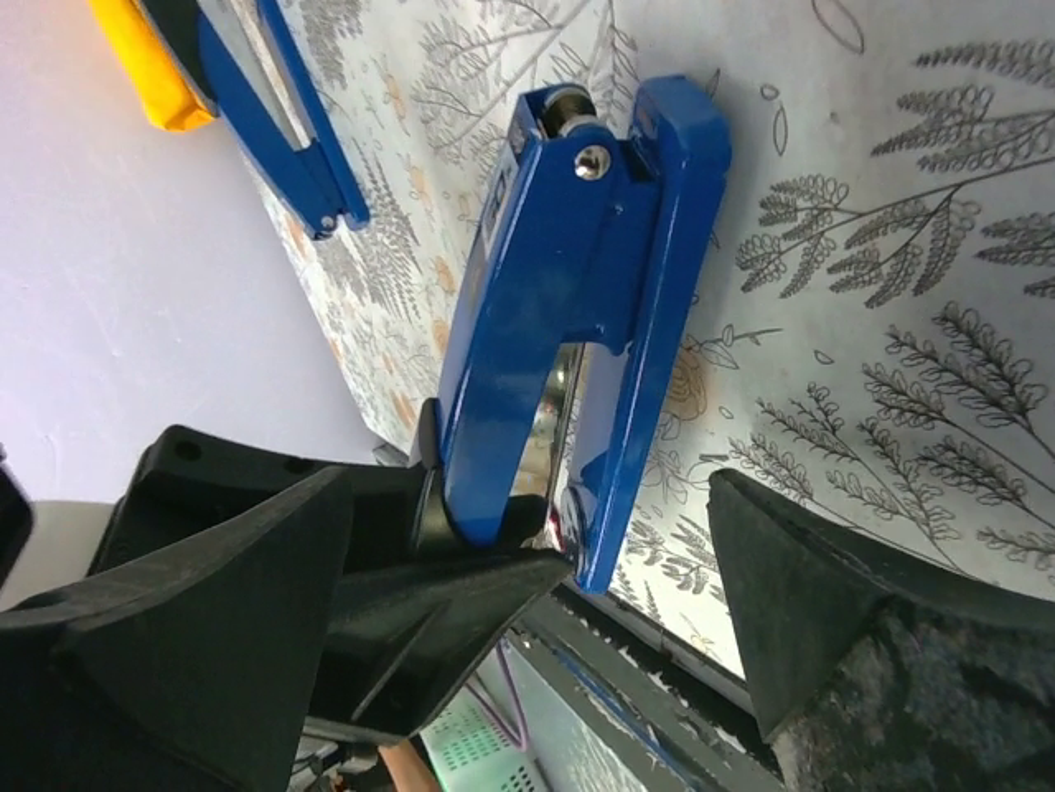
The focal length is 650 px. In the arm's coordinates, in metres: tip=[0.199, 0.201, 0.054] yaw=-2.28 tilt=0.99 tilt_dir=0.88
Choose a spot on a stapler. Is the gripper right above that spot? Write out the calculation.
Stapler: at (314, 180)
Going straight down, the gripper lands at: (608, 440)
Gap right in the image ≈ -0.263 m
Gap up in the image ≈ -0.068 m, after correcting for the viewing angle (in raw pixels, the point is above the landing spot)
Image right, in the arm's axes = (cos(yaw), sin(yaw)) = (cos(-2.28), sin(-2.28)) = (-0.651, -0.759)
Image up, in the arm's axes = (-sin(yaw), cos(yaw)) = (0.759, -0.651)
Move = gap right * image right + gap up * image up = -0.263 * (-0.651, -0.759) + (-0.068) * (0.759, -0.651) = (0.120, 0.244) m
Goal = tip + move = (0.199, 0.201) + (0.120, 0.244) = (0.319, 0.445) m
Distance to move = sqrt(0.120^2 + 0.244^2) = 0.272 m
Lined up (within 0.02 m)? 0.272 >= 0.02, so no
